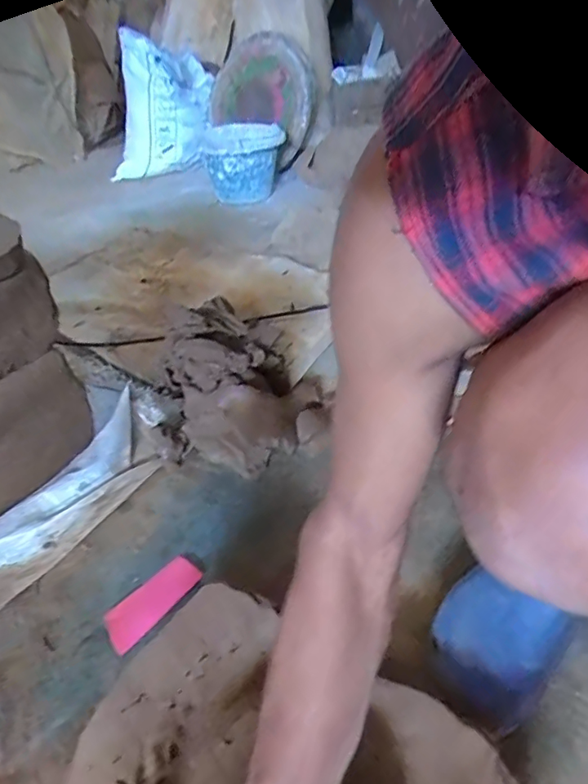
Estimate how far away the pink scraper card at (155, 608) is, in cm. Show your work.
Edges: (109, 641), (193, 560)
Actual size ≈ 13.0 cm
Size in the image = √((193 - 109)² + (641 - 560)²) = 117 px
Focal length ≈ 500 px
Depth = focal length × actual size / size in the image = 500 × 13.0 / 117 = 55.6 cm
